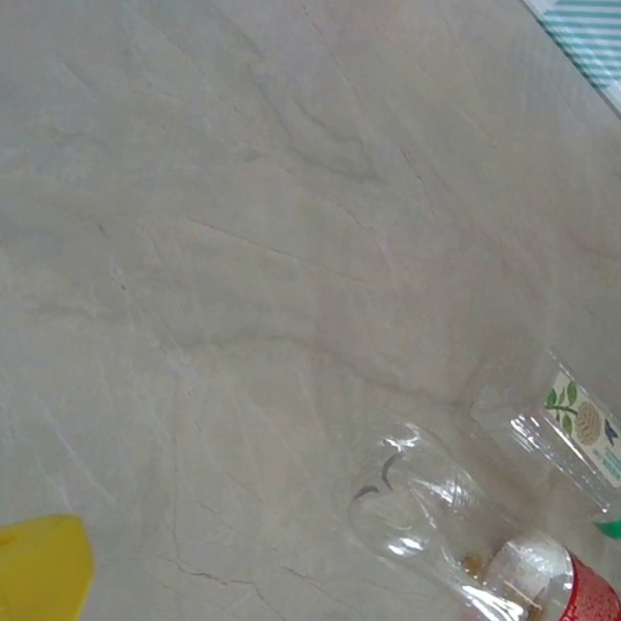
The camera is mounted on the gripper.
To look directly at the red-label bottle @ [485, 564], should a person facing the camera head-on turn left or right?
left
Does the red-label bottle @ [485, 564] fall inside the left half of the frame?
no
